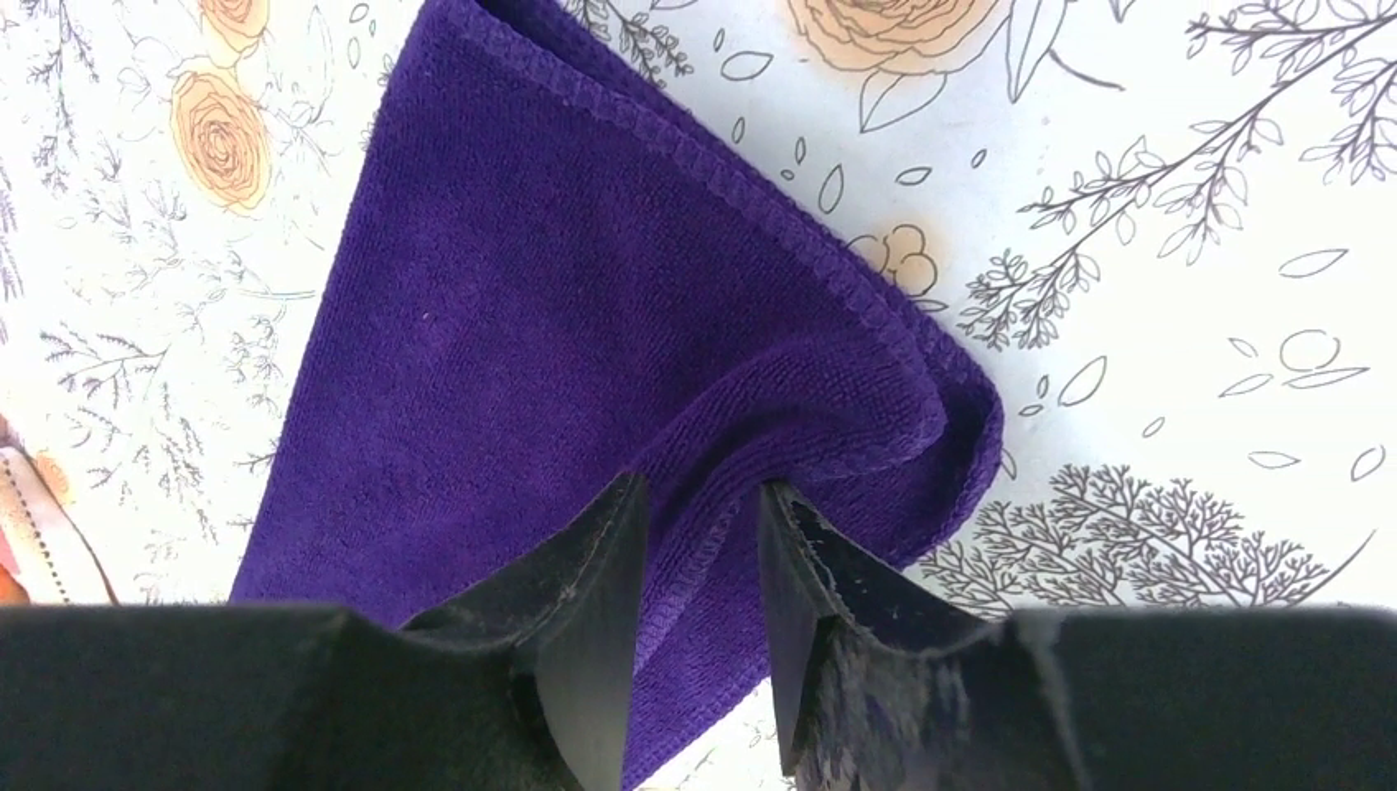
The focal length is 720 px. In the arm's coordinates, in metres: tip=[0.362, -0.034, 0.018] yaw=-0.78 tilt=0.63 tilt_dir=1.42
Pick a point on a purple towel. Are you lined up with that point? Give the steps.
Purple towel: at (598, 317)
Where the gripper would land if lowered straight down: (706, 480)
Error right in the picture ≈ -0.027 m
Error up in the picture ≈ 0.031 m
Picture right, in the arm's axes = (cos(yaw), sin(yaw)) = (cos(-0.78), sin(-0.78)) = (0.711, -0.703)
Picture up, in the arm's axes = (-sin(yaw), cos(yaw)) = (0.703, 0.711)
Move = error right × picture right + error up × picture up = -0.027 × (0.711, -0.703) + 0.031 × (0.703, 0.711) = (0.003, 0.041) m
Target = tip + move = (0.362, -0.034) + (0.003, 0.041) = (0.365, 0.007) m
Length of the move = √(0.003² + 0.041²) = 0.041 m
Lined up (within 0.02 m)? 0.041 ≥ 0.02, so no
